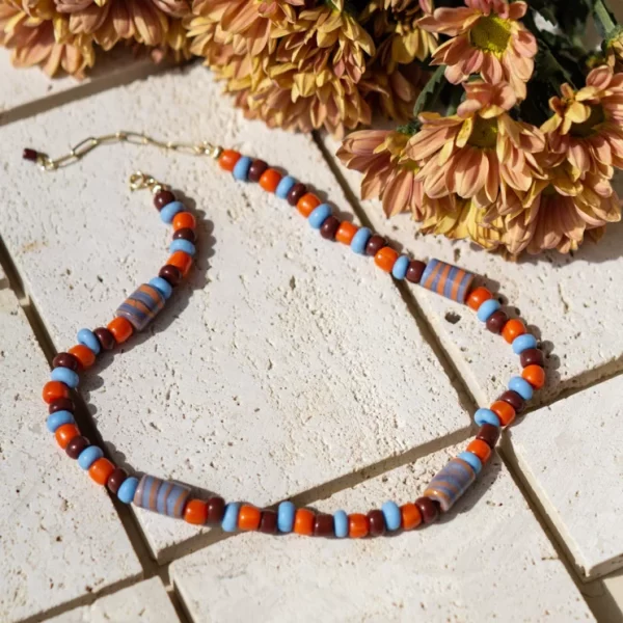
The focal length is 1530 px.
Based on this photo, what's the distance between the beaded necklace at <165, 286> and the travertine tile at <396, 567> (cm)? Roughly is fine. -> Roughly 12 centimetres.
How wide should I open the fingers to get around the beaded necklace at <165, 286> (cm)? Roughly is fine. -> Roughly 14 centimetres.
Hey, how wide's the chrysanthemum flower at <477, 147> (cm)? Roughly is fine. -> Roughly 4 centimetres.
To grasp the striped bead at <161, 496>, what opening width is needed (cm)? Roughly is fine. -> Roughly 1 centimetre.
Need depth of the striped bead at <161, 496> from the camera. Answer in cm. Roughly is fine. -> Roughly 48 centimetres.
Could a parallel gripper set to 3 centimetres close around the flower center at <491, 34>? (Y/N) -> Y.
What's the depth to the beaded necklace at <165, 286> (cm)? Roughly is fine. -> Roughly 52 centimetres.
